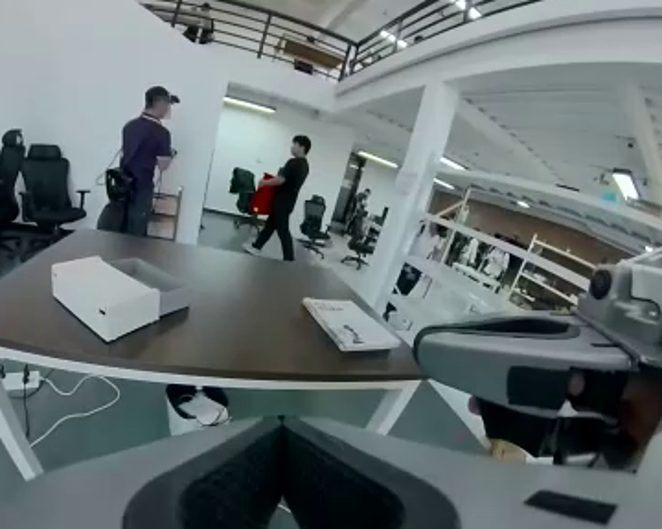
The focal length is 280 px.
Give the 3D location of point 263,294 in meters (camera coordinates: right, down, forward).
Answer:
(-0.221, 0.101, 0.897)

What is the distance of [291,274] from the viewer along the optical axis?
3.902 ft

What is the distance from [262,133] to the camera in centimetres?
522.1

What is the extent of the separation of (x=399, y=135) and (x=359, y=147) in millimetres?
1007

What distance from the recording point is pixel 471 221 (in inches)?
272.51

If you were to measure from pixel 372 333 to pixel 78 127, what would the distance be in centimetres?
332.2

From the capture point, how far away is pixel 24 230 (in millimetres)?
1829

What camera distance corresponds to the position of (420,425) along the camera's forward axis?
1.728 m

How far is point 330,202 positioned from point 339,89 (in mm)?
2561

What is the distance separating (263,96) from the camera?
477.3 cm

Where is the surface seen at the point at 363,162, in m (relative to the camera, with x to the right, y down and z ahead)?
(0.774, -2.334, 6.290)

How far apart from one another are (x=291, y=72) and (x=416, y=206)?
3218 millimetres

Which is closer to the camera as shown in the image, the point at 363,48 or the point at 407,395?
the point at 407,395

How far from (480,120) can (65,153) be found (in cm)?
493.7

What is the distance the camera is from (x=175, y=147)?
100.66 inches

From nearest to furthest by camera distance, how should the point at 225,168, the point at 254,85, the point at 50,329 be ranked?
the point at 50,329 < the point at 254,85 < the point at 225,168

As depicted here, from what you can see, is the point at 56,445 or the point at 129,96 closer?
the point at 56,445

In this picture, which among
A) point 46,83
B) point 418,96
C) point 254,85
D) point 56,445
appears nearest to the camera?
point 56,445

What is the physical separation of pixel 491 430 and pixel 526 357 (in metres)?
0.071

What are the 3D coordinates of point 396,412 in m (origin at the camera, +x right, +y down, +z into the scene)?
(0.225, 0.475, 0.839)

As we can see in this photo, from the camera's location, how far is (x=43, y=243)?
1902 millimetres

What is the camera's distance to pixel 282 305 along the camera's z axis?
0.868 meters

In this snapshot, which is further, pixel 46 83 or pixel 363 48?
pixel 363 48
